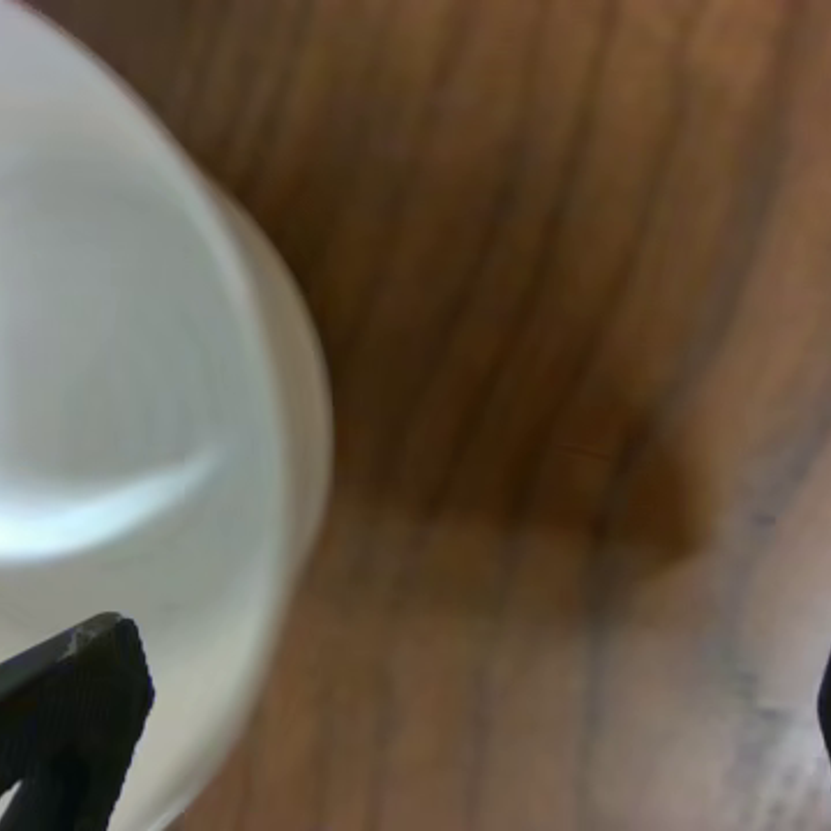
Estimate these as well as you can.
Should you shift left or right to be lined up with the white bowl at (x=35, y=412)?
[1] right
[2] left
[2]
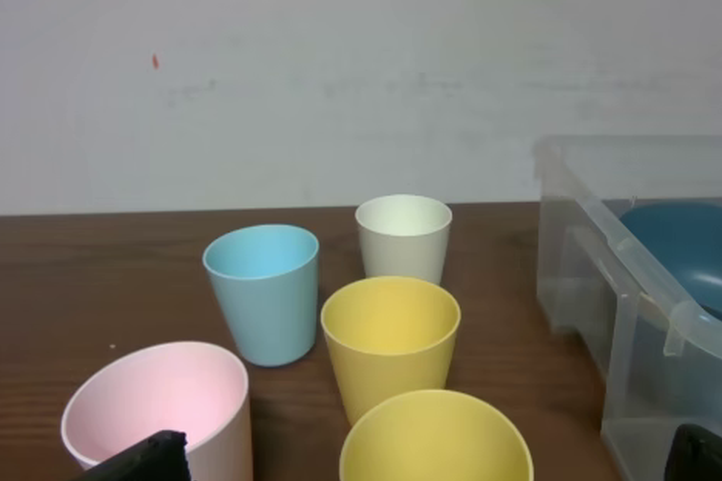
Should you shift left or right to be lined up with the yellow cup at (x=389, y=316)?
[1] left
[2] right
[1]
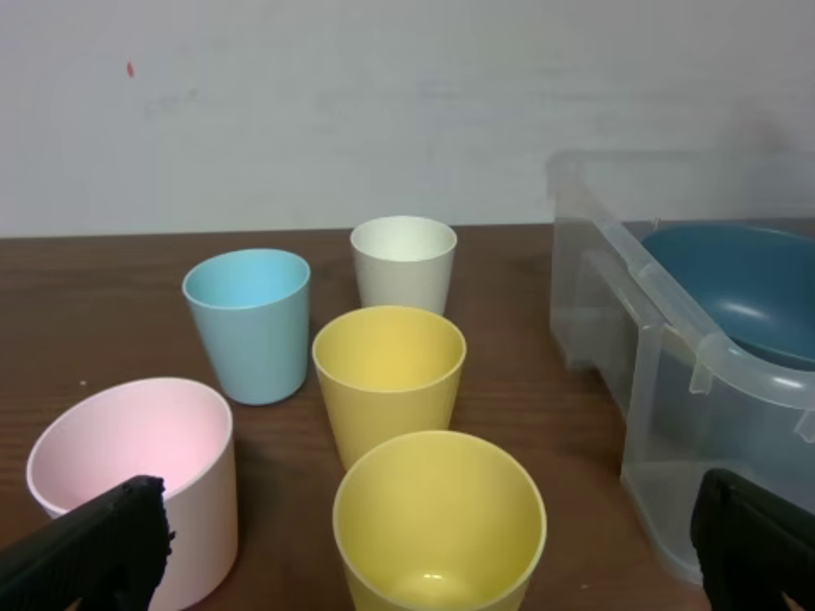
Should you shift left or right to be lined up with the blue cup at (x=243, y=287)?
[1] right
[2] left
[2]
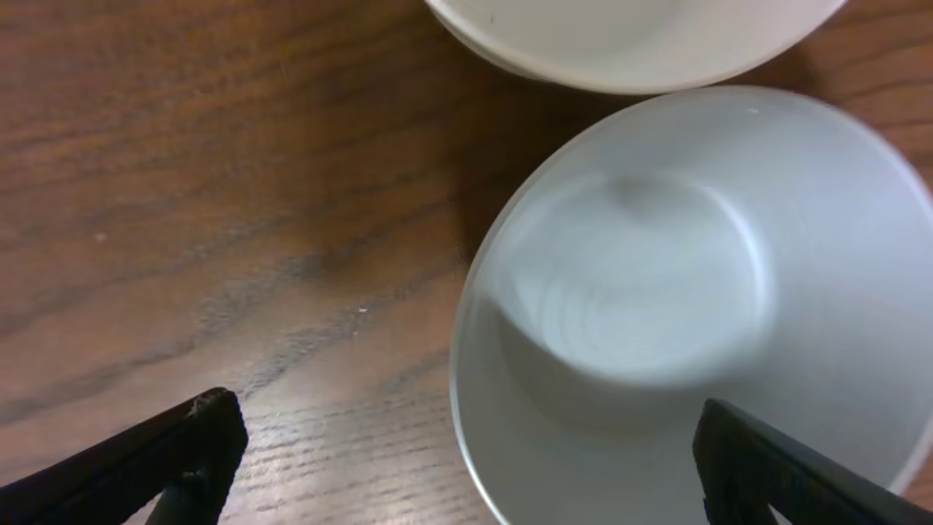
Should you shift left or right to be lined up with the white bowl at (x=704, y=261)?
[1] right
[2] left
[1]
